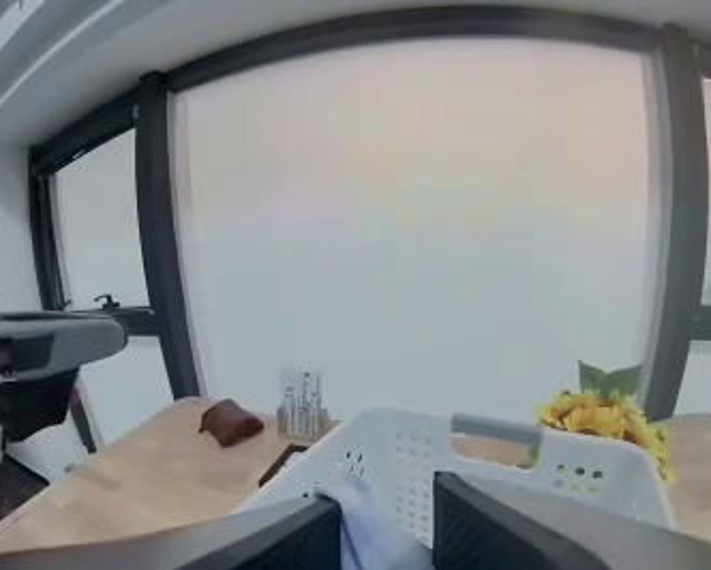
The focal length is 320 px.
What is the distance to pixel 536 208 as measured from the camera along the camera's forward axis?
834 millimetres

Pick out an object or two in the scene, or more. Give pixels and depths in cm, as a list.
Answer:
- basket [416, 448]: 28.1 cm

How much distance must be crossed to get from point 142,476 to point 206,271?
0.778 m

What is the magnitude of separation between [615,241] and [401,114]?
721 millimetres

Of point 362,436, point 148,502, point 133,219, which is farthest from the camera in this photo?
point 133,219

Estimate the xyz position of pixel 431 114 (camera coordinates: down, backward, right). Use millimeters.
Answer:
(-493, -883, 205)

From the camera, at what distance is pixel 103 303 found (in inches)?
51.62

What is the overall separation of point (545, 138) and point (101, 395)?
2.137m

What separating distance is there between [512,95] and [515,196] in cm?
29.5

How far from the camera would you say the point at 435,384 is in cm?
97.1

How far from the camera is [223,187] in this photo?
1085 mm

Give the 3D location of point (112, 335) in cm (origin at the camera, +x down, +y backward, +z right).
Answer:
(2.9, -19.8, -16.7)

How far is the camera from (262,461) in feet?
1.758

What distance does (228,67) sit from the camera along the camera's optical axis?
0.982 m

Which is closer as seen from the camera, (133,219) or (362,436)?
(362,436)

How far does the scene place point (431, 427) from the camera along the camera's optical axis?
0.910 feet

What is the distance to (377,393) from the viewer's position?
103.0 cm

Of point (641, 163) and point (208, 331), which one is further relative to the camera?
point (208, 331)
